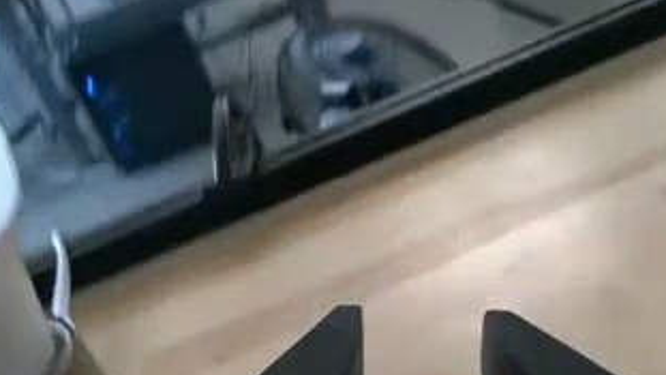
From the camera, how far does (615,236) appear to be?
0.22 metres

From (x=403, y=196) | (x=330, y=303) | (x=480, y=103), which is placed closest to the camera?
(x=330, y=303)

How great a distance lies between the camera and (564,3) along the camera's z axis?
8.199 ft

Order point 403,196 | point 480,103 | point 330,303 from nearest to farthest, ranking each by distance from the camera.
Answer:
point 330,303 → point 403,196 → point 480,103

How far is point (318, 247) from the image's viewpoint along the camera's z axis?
0.27 meters

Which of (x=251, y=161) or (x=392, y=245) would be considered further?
(x=251, y=161)

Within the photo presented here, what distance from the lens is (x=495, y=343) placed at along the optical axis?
9.0cm

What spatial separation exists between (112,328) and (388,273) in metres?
0.11

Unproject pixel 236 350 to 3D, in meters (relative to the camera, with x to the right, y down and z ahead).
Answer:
(-0.033, 0.056, 0.237)

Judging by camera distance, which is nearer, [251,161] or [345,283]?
[345,283]

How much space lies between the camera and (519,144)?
0.29 m

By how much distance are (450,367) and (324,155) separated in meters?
0.15

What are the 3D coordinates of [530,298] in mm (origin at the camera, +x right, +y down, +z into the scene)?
(61, 35, 212)

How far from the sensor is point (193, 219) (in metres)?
0.33

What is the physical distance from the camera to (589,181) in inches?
9.97

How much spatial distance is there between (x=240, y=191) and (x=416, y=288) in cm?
12.6

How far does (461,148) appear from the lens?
0.30m

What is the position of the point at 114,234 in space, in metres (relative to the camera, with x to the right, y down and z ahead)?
(-0.101, 0.022, 0.324)

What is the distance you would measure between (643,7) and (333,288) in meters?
0.22

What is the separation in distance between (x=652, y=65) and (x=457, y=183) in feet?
0.36

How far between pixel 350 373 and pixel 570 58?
0.990ft

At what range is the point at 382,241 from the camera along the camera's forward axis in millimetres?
263
